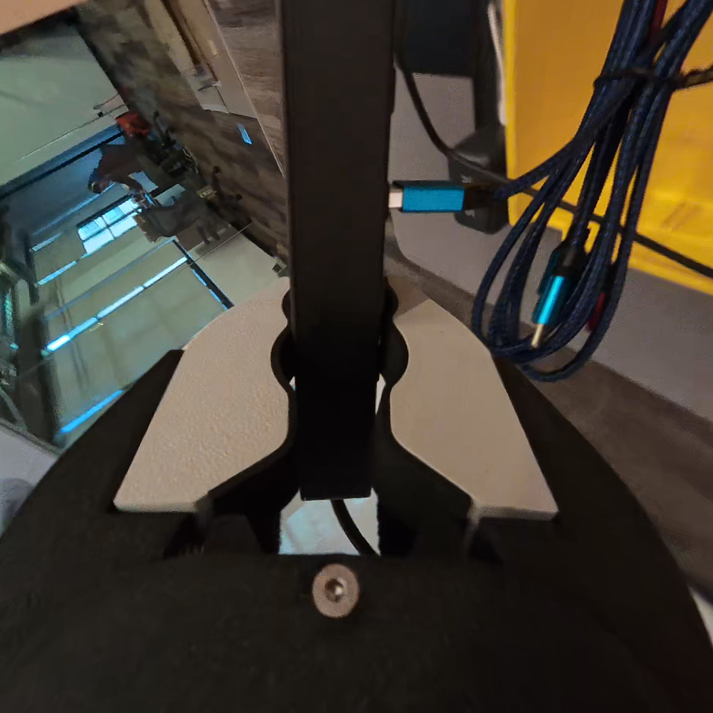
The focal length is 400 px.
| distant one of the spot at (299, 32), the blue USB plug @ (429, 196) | blue USB plug @ (429, 196) |
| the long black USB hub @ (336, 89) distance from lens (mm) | 71 |
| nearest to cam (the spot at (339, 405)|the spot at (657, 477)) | spot at (339, 405) |
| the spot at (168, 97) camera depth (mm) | 3711 |
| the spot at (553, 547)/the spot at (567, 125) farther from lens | spot at (567, 125) |
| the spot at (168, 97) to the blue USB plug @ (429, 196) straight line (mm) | 4851 |
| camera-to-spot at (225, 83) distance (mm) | 2443 |
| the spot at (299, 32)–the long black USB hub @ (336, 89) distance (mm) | 11 |
